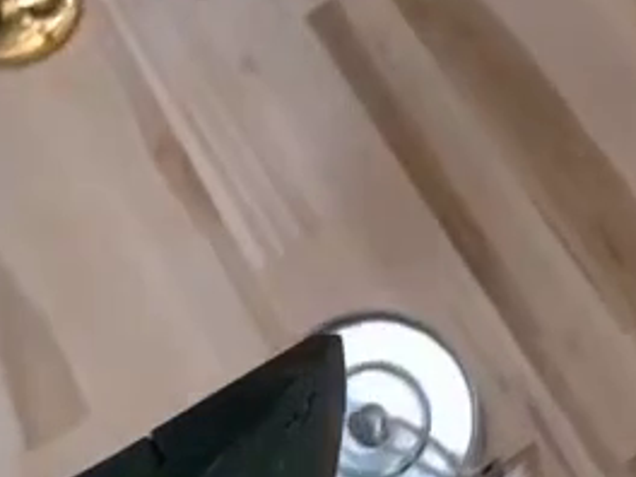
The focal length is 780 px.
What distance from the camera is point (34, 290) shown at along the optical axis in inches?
16.37

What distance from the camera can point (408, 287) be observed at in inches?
14.66

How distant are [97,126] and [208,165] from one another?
0.212ft

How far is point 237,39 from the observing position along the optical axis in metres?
0.435

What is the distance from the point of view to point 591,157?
370 millimetres

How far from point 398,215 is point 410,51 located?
9.1 centimetres

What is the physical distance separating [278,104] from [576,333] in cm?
19.2

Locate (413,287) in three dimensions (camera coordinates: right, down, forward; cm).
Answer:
(4.6, 2.4, 37.2)

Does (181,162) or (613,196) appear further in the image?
(181,162)

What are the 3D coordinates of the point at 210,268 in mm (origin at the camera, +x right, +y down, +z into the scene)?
(-49, 15, 398)

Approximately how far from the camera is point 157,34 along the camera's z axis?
0.446 meters

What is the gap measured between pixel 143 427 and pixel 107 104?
0.169 metres

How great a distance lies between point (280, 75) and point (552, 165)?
0.492ft

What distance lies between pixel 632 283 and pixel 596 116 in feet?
0.288

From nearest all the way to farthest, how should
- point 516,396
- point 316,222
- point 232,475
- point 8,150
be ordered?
point 232,475
point 516,396
point 316,222
point 8,150

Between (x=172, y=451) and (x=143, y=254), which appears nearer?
(x=172, y=451)

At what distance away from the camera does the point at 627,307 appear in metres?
0.345

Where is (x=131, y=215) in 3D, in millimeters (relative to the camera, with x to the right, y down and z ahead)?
(-89, -11, 416)

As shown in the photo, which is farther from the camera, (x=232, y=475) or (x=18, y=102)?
(x=18, y=102)

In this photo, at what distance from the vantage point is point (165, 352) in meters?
0.391

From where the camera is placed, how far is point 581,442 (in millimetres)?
333

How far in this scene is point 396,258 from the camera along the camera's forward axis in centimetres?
37.8

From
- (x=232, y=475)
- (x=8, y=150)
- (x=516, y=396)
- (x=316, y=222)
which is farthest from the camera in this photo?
(x=8, y=150)
